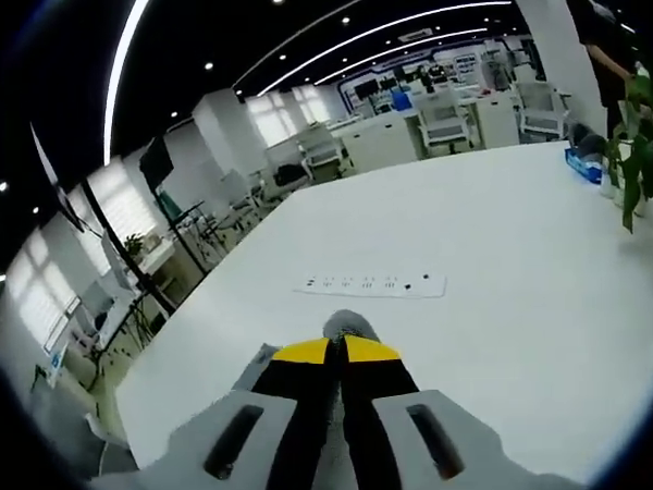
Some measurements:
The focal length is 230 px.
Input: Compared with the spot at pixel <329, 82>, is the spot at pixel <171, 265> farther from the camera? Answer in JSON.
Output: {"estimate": false}
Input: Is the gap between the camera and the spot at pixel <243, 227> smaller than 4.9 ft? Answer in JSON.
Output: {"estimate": false}
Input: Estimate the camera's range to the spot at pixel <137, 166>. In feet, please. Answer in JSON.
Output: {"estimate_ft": 11}
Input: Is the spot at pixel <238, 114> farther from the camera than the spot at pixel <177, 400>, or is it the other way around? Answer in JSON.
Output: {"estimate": "spot at pixel <238, 114>"}
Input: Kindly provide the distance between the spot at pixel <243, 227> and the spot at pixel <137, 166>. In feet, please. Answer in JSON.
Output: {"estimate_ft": 10}
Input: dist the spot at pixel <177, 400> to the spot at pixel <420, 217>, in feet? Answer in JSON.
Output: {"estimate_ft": 2}
